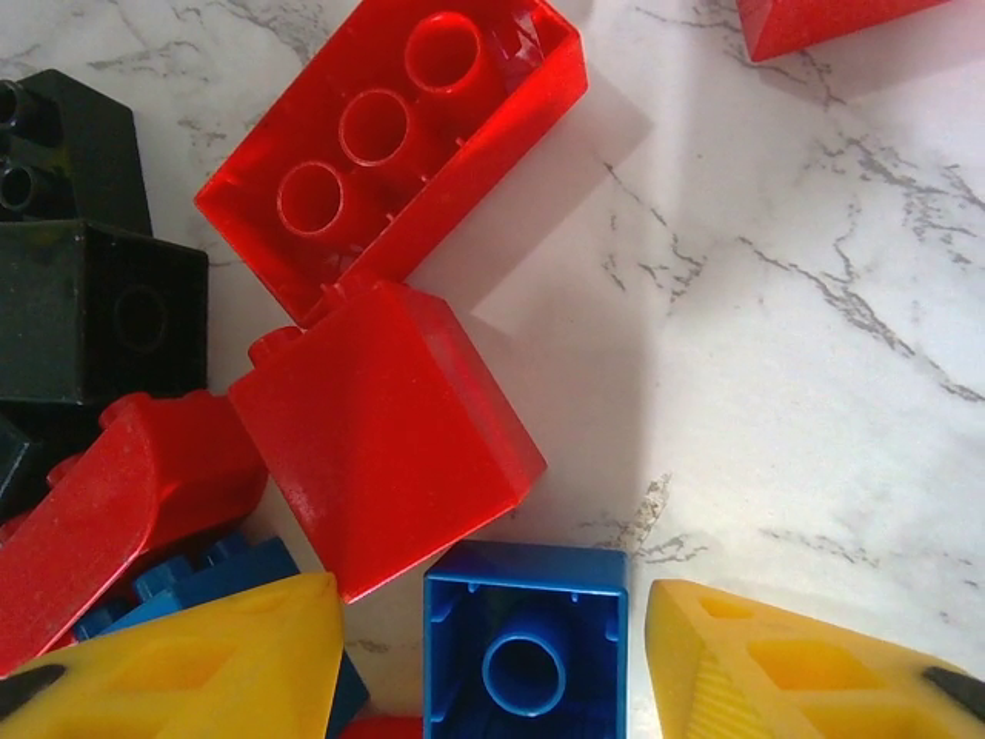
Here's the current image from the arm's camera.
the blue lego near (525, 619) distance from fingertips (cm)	1.2
